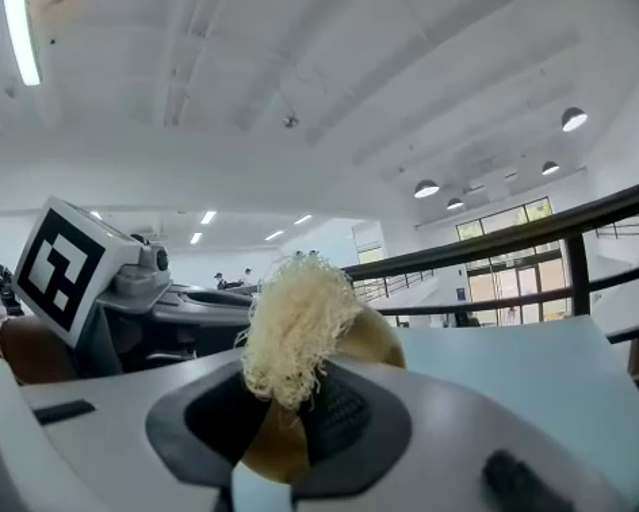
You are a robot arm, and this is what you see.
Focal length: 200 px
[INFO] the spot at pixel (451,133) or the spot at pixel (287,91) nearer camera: The spot at pixel (287,91).
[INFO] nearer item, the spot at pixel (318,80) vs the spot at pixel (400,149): The spot at pixel (318,80).
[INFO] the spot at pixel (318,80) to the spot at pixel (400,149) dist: 2.70 m.
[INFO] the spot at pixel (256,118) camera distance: 2.78 m.
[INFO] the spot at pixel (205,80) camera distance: 1.79 m.
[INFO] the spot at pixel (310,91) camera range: 2.58 m.
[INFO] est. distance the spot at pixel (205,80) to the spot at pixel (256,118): 1.07 m.
